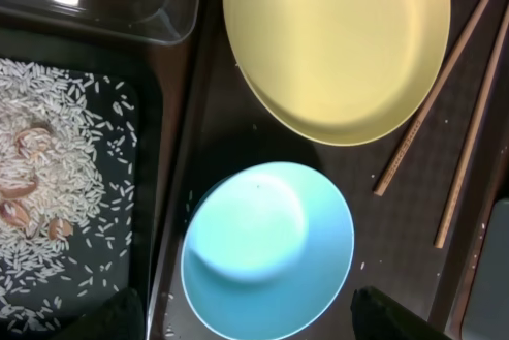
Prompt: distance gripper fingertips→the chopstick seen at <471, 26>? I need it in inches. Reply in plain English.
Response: From the end effector fingertips to the chopstick seen at <471, 26> it is 12.9 inches.

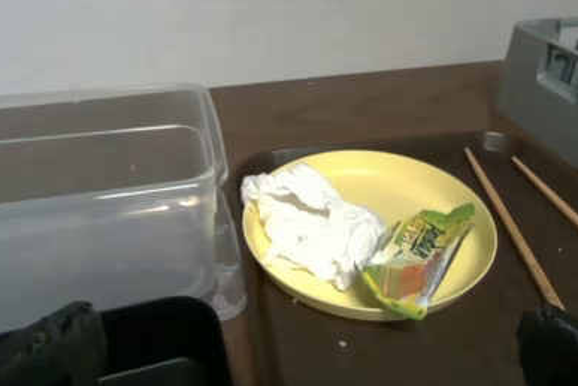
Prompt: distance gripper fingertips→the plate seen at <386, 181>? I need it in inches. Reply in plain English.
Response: From the end effector fingertips to the plate seen at <386, 181> it is 13.2 inches.

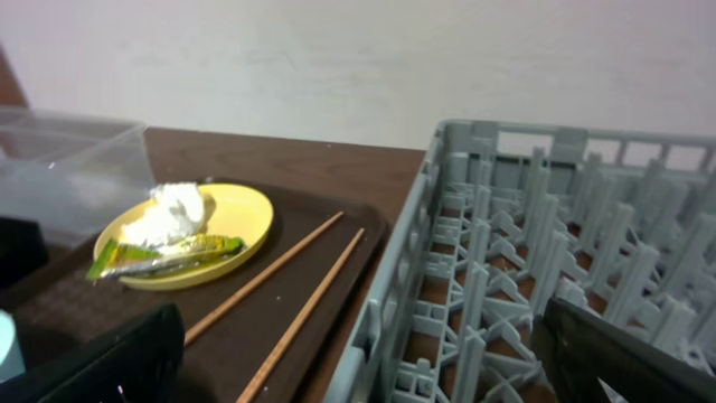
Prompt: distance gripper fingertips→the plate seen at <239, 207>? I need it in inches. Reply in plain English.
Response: From the end effector fingertips to the plate seen at <239, 207> it is 15.2 inches.

